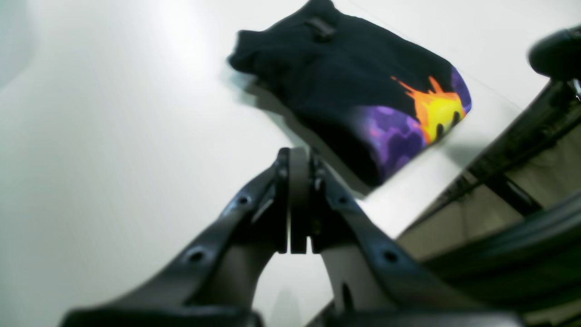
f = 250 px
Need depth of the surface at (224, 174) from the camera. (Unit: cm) 22.9 cm
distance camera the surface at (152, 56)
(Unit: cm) 30.0 cm
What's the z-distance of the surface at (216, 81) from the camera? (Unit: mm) 285 mm
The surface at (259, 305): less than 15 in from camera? yep
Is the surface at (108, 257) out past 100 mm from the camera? yep
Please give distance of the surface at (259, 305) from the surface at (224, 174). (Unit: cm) 11.3 cm
